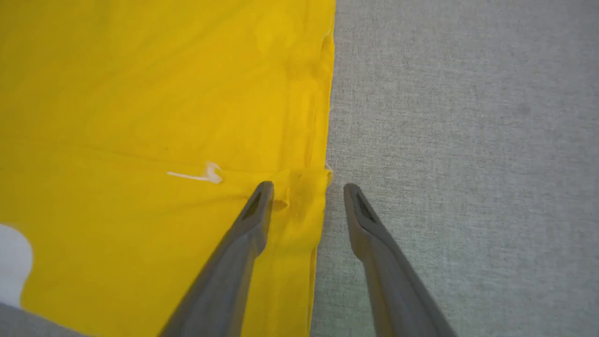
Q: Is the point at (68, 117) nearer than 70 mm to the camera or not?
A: no
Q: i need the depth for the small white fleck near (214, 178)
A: Somewhere near 118 mm.
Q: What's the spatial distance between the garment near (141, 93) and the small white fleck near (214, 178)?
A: 70 mm or so.
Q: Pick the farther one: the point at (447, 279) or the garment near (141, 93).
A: My answer is the garment near (141, 93).
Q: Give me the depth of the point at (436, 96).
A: It's roughly 124 mm from the lens.
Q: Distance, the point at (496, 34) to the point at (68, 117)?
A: Best guess: 261 mm.
